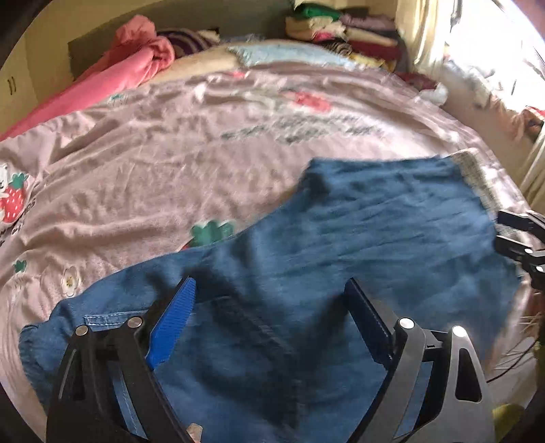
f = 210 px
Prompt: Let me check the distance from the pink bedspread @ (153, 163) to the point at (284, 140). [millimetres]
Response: about 145 millimetres

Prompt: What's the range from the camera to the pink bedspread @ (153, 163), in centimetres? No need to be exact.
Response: about 19 centimetres

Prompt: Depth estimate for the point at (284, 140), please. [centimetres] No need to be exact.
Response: about 22 centimetres

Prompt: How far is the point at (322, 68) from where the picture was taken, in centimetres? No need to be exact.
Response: about 44 centimetres

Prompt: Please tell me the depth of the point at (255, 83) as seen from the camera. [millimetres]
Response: about 327 millimetres

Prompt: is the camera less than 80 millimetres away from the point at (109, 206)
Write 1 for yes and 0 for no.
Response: 0

